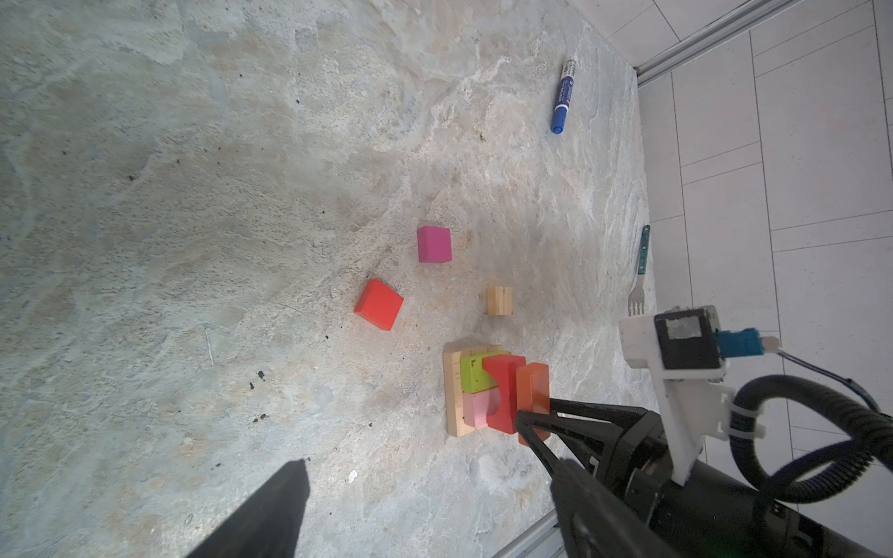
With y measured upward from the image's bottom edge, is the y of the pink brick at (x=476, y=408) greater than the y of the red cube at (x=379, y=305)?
no
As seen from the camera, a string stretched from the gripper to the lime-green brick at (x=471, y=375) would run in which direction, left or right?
right
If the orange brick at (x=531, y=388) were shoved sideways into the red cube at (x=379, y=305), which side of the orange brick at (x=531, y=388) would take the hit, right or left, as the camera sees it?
left
